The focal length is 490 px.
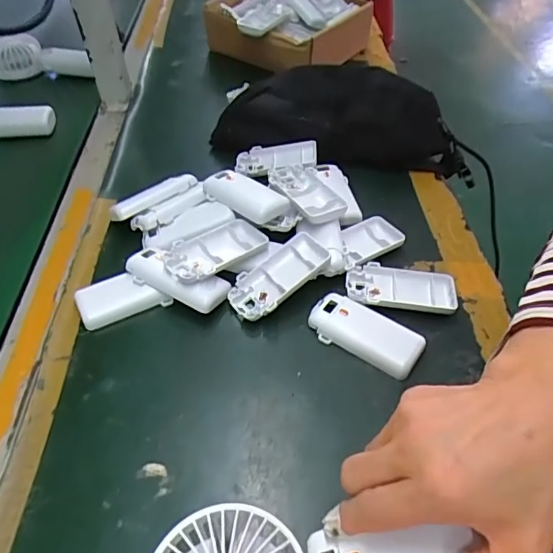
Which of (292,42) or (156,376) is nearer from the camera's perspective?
(156,376)

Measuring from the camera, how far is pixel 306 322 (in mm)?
424

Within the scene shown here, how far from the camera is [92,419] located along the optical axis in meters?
0.363

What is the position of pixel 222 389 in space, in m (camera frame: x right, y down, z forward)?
(-0.042, 0.089, 0.382)

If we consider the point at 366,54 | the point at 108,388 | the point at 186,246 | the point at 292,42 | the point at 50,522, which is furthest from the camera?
the point at 366,54

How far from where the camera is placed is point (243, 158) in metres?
0.601

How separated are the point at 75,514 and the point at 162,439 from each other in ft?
0.231

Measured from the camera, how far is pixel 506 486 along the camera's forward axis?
21.3cm

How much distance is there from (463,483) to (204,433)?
7.82 inches

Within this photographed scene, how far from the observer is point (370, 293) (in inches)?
17.75

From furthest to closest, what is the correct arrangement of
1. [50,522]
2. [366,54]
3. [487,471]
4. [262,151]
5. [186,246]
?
1. [366,54]
2. [262,151]
3. [186,246]
4. [50,522]
5. [487,471]

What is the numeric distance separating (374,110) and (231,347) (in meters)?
0.341

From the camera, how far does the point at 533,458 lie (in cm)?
21.7

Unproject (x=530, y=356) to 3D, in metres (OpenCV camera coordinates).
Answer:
(0.132, 0.041, 0.254)

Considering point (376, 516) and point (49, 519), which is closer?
point (376, 516)

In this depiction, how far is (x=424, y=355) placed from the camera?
0.399m

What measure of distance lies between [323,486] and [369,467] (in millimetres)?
96

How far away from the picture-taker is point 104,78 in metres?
0.688

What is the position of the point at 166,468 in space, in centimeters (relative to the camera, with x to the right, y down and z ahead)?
(-7.6, 13.3, 33.8)

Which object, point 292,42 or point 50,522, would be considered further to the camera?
point 292,42

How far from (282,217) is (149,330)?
170mm

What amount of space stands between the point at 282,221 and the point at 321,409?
19.9 cm

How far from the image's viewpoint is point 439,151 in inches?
23.52
